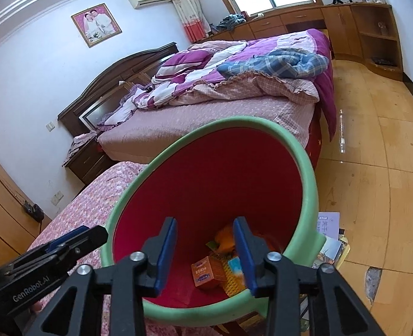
In the comparison between the spot at <159, 131> and the spot at <262, 165>, the closer to the camera is the spot at <262, 165>.
Looking at the spot at <290, 42> and the spot at <252, 253>, the camera sits closer to the spot at <252, 253>.
Comparing the spot at <286, 82> and the spot at <237, 63>, the more distant object is the spot at <237, 63>.
In this image, the depth of the spot at <336, 98> is roughly 1126 millimeters.
